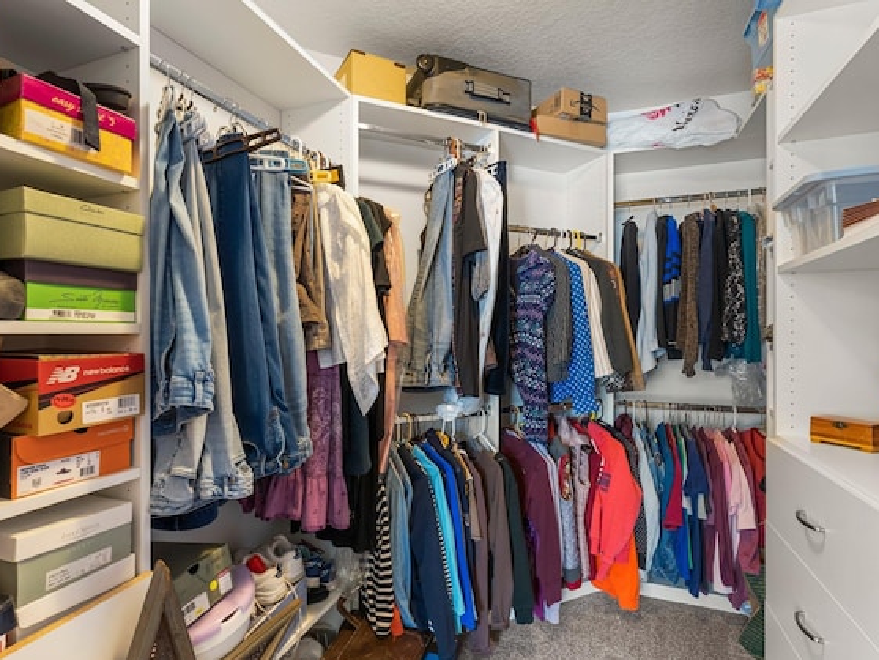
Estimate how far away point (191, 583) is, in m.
1.104
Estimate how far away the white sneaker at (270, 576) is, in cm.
129.1
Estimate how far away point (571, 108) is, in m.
2.098
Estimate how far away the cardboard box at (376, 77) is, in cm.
174.5
